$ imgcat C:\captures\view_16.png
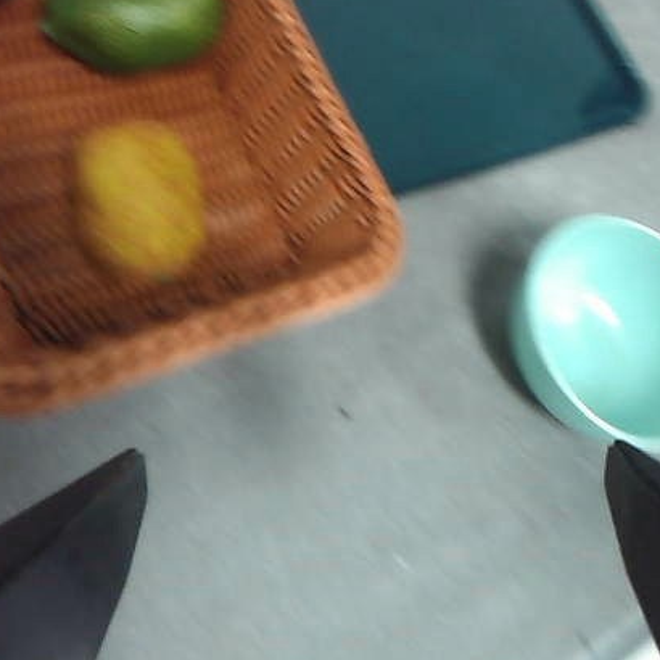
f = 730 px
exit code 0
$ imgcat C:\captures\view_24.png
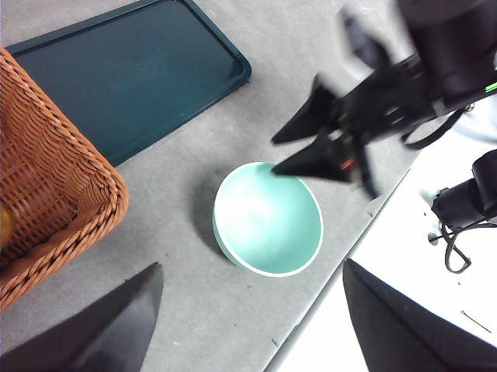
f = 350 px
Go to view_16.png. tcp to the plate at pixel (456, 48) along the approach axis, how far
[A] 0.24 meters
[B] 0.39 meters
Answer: B
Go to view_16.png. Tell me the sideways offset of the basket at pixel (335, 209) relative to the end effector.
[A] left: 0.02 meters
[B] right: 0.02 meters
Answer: A
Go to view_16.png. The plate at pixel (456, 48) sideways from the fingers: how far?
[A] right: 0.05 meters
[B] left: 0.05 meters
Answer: A
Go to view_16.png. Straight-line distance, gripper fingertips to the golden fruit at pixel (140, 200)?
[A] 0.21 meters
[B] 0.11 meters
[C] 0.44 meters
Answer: A
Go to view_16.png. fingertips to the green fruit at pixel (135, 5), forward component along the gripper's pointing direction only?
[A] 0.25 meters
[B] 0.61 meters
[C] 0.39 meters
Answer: A
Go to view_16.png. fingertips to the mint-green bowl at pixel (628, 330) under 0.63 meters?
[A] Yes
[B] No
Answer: A
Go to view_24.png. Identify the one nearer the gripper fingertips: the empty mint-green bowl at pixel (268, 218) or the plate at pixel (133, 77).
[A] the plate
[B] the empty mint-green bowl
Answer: B
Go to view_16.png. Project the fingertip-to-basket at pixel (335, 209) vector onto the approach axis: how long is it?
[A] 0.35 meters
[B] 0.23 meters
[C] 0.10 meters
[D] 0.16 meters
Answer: B
